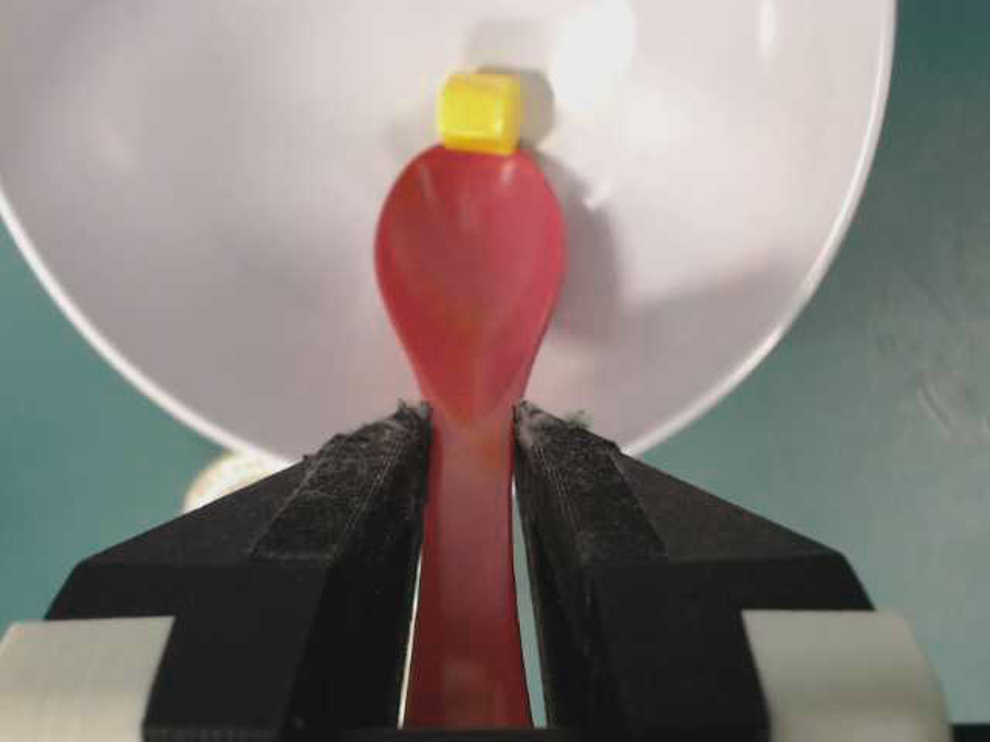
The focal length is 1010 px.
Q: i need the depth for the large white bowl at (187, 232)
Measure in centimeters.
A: 20.1 cm
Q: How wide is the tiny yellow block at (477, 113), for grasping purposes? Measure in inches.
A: 0.7 in
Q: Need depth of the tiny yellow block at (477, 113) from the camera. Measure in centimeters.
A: 19.8 cm
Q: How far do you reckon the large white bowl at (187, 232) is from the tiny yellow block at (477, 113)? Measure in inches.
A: 2.5 in
